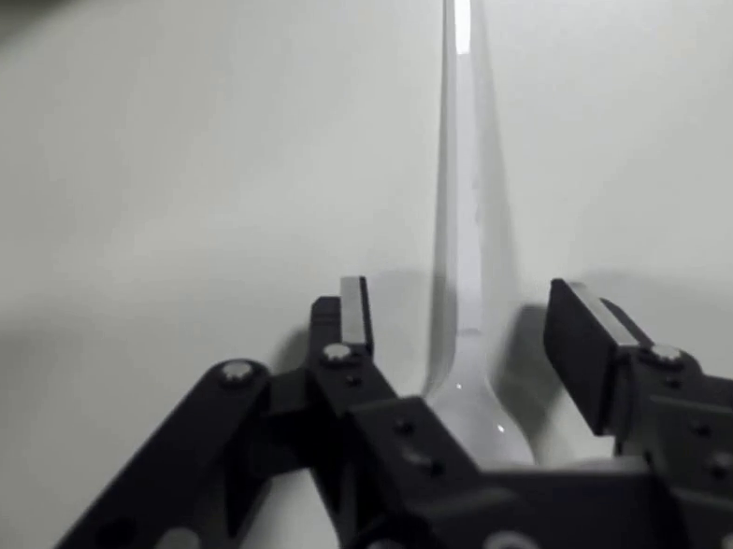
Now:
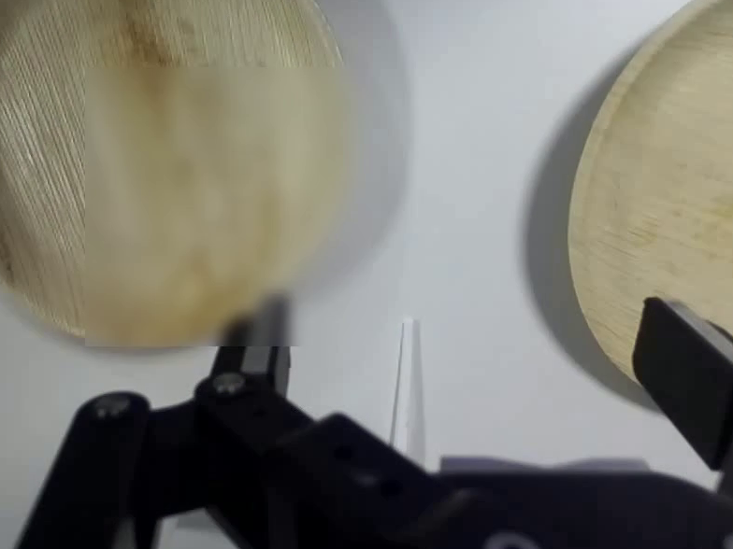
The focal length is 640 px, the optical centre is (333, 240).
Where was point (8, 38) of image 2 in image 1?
out of view
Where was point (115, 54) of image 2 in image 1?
out of view
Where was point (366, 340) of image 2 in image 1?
[364, 43]
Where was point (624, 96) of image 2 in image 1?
out of view
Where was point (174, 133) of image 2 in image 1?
out of view
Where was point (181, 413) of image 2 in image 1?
on the gripper
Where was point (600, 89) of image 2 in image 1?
out of view
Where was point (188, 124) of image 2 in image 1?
out of view
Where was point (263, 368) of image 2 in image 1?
on the gripper
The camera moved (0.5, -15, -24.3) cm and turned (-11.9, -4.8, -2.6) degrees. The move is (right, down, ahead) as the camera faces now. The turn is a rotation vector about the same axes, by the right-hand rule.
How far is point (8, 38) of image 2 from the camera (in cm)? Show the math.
In image 1: out of view, so can't triangulate
Depth: about 37.5 cm
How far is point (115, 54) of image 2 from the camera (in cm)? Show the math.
In image 1: out of view, so can't triangulate
Depth: about 37.5 cm
